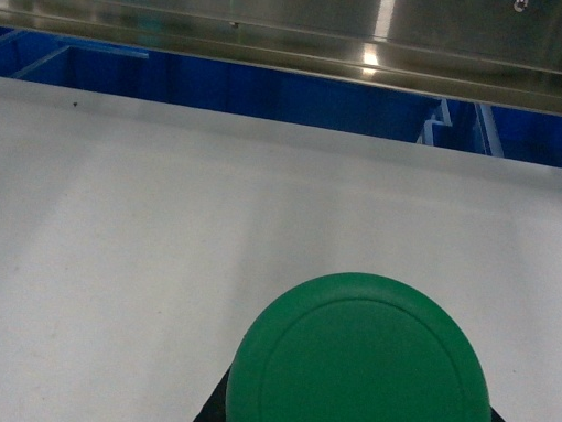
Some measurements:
For the log: distance between the spot at pixel [97, 391] and the white table at [155, 239]?
A) 180 millimetres
B) 118 millimetres
B)
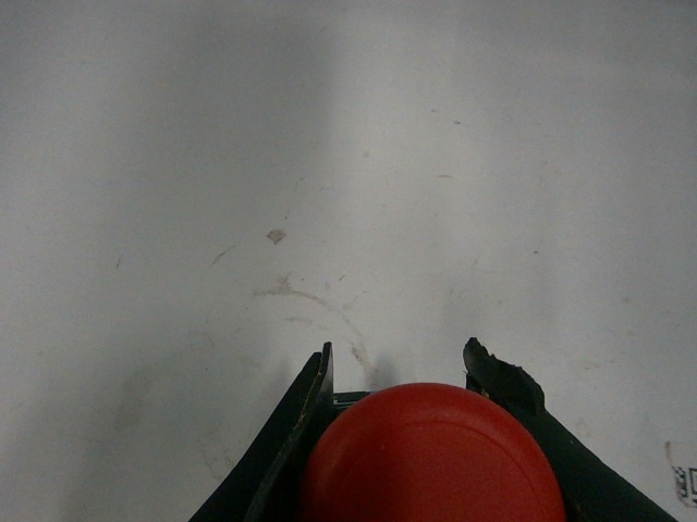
For the log: distance between the spot at pixel [595, 219] and the spot at pixel [488, 290]?
A) 25 millimetres
B) 96 millimetres
C) 13 millimetres
D) 49 millimetres
D)
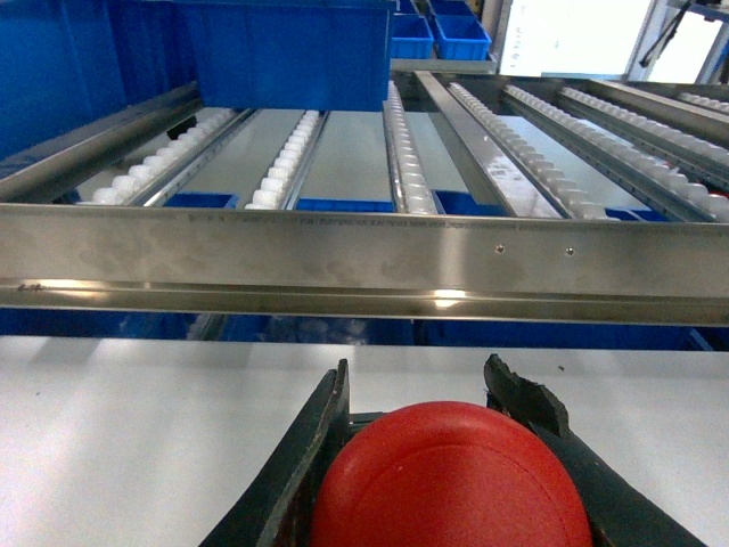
For the log: distance between the spot at pixel [655, 389] and the red button at [450, 479]?
A) 693 millimetres
B) 472 millimetres
B)
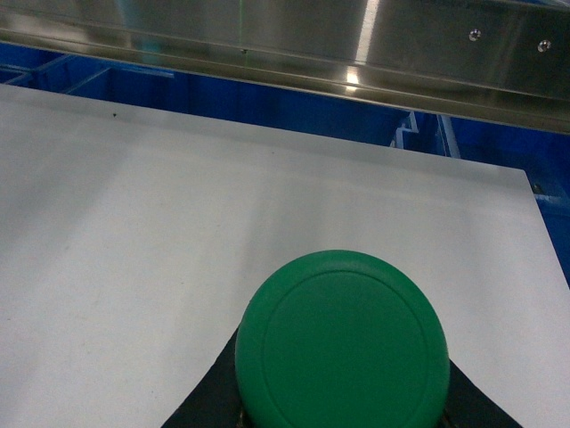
For the log: distance between the green button at [343, 344] and the spot at pixel [368, 242]?
A) 285 millimetres
B) 488 millimetres
C) 833 millimetres
D) 167 millimetres
A)
